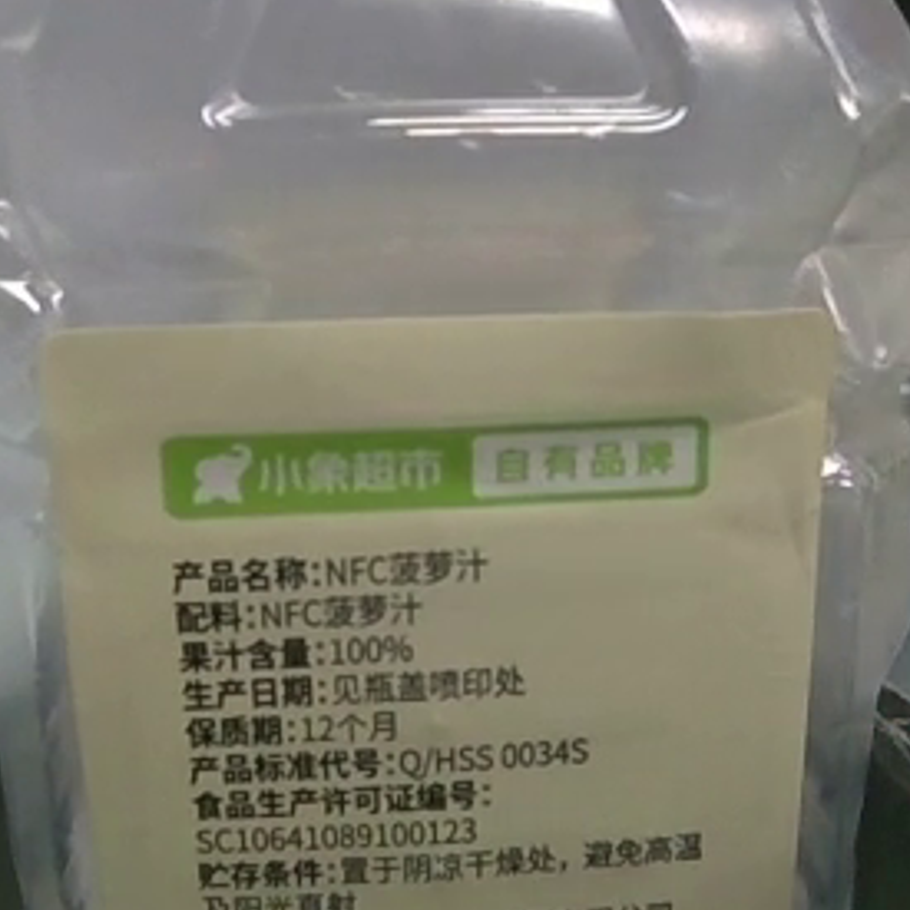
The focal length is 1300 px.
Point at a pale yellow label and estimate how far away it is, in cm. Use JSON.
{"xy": [441, 600], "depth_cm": 9.1}
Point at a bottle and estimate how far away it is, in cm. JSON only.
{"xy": [405, 4], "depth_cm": 9.3}
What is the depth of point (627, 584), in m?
0.09
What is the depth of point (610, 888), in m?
0.10
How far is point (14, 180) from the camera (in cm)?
8.9
